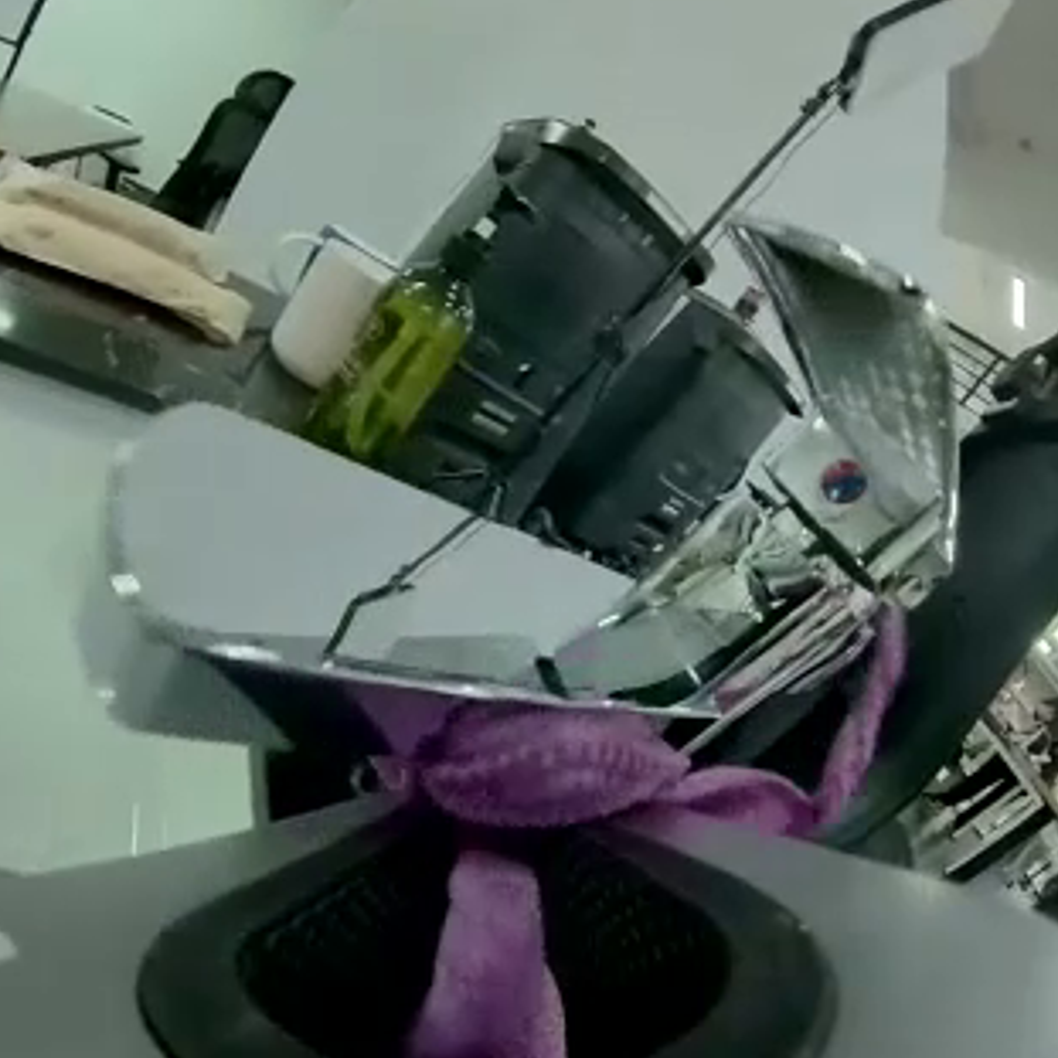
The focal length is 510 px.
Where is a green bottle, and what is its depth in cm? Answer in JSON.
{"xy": [413, 335], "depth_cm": 27.2}
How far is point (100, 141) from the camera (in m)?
0.97
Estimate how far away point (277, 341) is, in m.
0.35
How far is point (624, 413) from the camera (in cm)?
165.0
